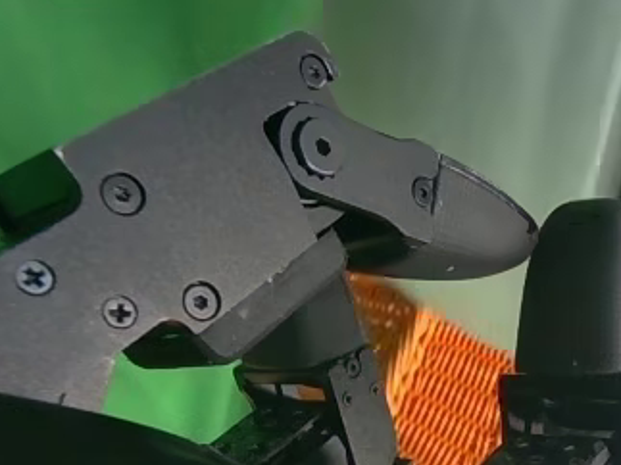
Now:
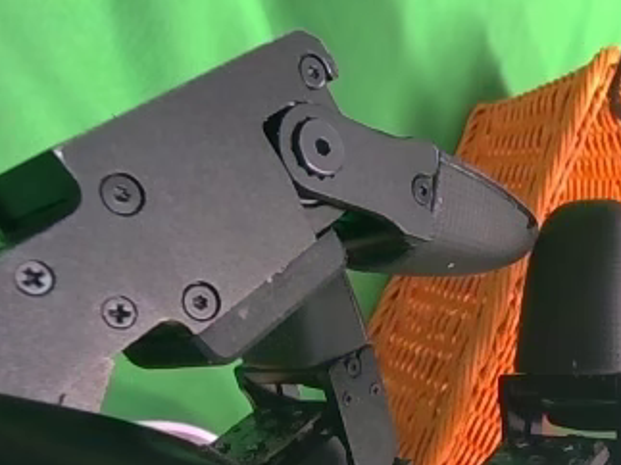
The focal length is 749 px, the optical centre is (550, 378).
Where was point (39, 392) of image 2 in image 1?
on the gripper
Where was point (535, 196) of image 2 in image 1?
hidden
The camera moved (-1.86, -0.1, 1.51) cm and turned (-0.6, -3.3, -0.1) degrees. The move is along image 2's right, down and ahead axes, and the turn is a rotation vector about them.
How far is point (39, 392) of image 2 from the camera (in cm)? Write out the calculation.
In image 1: it moves with the camera, so can't triangulate
Depth by eye ≈ 8.6 cm
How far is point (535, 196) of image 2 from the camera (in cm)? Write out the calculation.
In image 1: hidden, so can't triangulate
Depth by eye ≈ 37.8 cm
